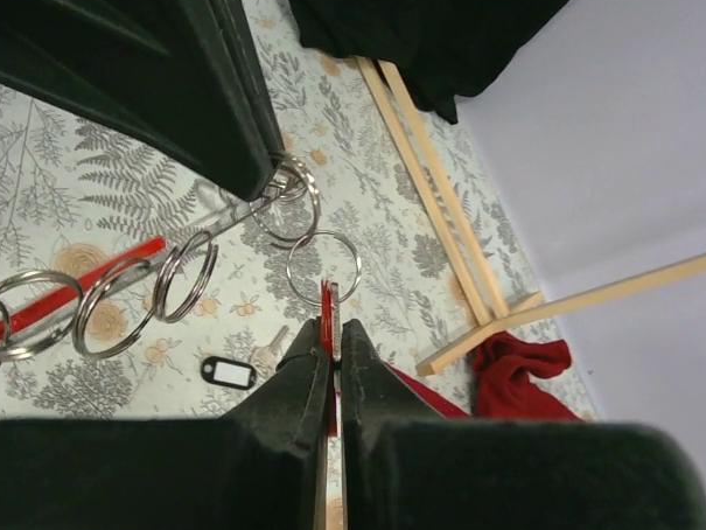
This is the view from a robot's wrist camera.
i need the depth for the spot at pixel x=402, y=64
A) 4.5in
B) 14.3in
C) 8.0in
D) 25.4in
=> D
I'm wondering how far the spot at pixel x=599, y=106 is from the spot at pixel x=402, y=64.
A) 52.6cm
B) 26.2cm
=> B
